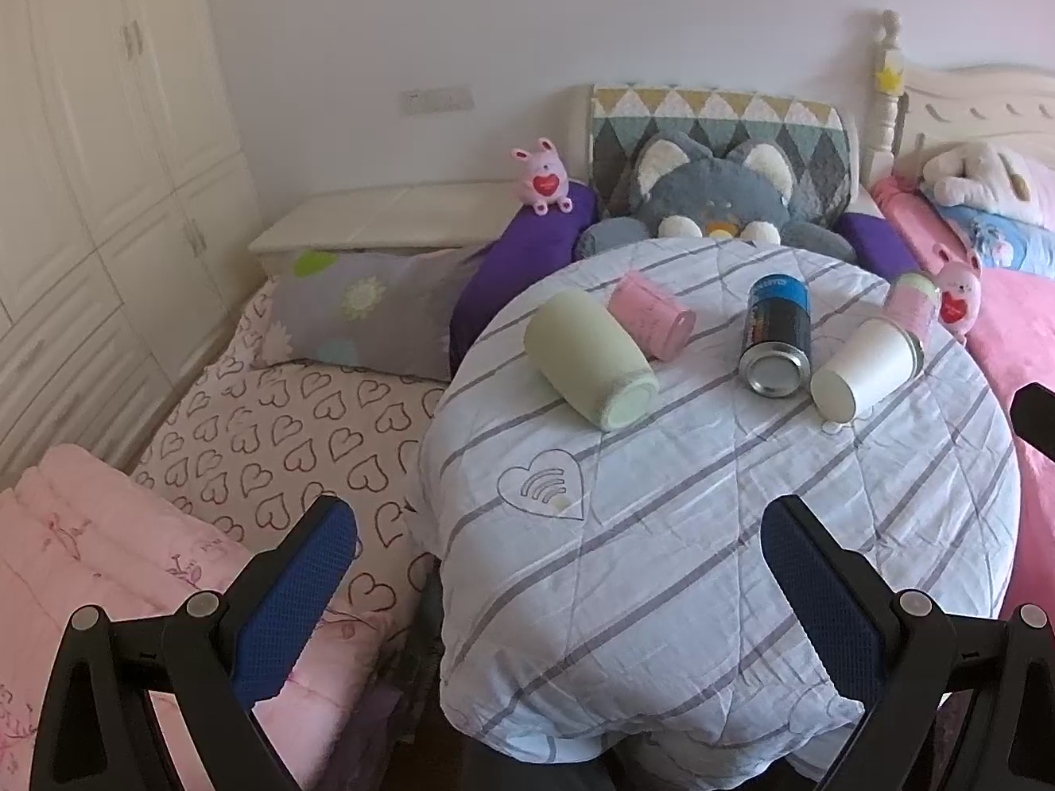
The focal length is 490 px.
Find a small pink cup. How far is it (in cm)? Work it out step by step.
Position in the image: (656, 321)
Endpoints: (614, 290), (684, 345)
Apparent span = √((684 - 614)² + (345 - 290)²) = 89 px
Physical span ≈ 8.2 cm
Distance from the camera = focal length · physical span / apparent span = 490 · 8.2 / 89 = 45.1 cm
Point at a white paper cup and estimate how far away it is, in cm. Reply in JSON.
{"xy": [877, 361], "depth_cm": 35.1}
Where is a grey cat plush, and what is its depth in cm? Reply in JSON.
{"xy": [687, 192], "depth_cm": 102.2}
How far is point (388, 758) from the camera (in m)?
0.636
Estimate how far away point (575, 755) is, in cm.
33.7
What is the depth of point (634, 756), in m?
0.384
